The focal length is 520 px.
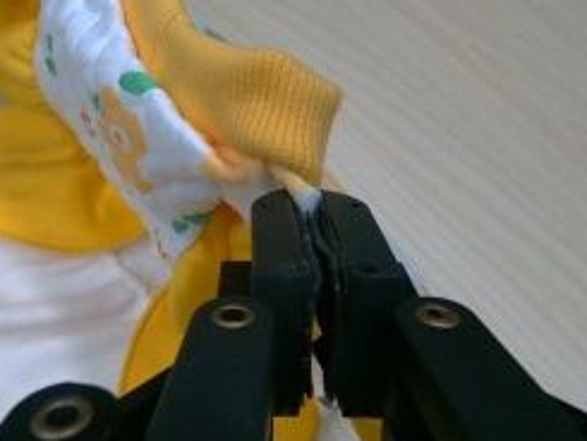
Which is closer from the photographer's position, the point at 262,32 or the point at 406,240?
the point at 406,240

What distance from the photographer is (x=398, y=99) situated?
0.289m

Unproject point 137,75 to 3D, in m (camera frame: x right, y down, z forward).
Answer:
(-0.036, -0.033, 0.116)

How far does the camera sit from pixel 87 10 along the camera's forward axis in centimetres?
14.1

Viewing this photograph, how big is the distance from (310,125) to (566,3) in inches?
13.06

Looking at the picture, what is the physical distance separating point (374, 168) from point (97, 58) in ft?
0.532

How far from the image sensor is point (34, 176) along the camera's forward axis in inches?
9.36

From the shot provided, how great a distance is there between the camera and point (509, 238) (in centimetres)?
25.4

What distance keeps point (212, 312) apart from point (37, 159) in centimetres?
21.2

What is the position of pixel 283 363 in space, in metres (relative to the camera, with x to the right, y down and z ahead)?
(-0.002, 0.020, 0.076)

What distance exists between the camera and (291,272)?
0.246 ft

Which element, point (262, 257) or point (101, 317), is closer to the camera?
point (262, 257)

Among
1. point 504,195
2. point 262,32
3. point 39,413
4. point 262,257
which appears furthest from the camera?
point 262,32

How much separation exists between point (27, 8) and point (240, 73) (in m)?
0.134

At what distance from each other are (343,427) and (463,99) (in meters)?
0.188

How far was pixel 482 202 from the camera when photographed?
0.862 ft

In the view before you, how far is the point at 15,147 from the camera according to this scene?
0.245m

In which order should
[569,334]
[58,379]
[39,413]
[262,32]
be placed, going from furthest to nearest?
[262,32], [569,334], [58,379], [39,413]

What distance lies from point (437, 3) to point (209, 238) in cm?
26.8

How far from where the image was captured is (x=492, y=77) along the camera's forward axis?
304 millimetres

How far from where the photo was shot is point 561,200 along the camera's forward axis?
26.8cm

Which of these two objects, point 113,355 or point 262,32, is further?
point 262,32

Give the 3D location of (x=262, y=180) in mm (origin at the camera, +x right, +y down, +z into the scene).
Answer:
(-6, -8, 98)
